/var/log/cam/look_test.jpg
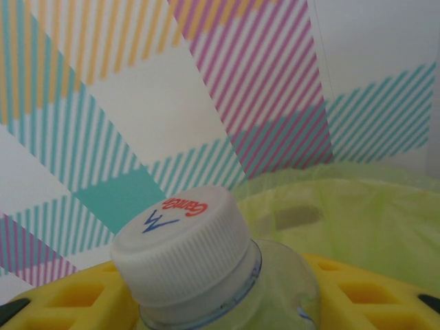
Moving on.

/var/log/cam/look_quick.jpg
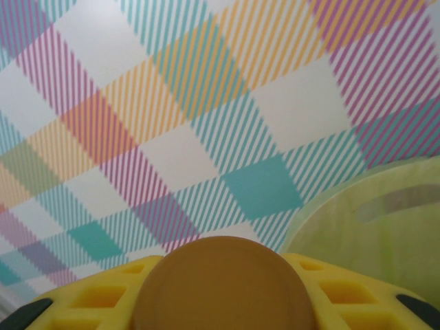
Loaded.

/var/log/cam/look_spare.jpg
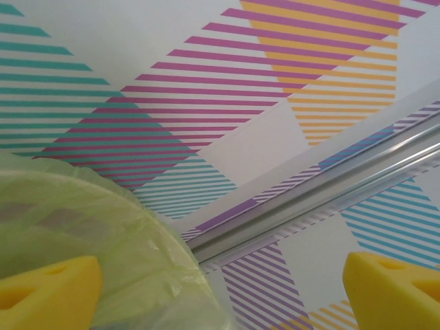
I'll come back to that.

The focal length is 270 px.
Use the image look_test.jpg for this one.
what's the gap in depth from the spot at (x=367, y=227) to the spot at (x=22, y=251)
Approx. 11.0 centimeters

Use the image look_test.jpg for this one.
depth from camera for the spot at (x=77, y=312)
Approx. 5.8 centimeters

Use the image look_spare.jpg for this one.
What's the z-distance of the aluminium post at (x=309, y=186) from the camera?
Approx. 32.9 centimeters

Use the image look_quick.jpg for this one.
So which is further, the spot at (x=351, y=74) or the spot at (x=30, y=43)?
The spot at (x=30, y=43)

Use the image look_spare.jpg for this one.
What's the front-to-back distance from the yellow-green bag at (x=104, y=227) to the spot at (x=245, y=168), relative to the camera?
Approx. 8.2 centimeters

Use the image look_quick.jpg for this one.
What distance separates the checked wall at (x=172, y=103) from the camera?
Approx. 33.8 centimeters

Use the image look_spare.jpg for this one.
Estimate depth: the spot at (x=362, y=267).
Approx. 8.1 centimeters

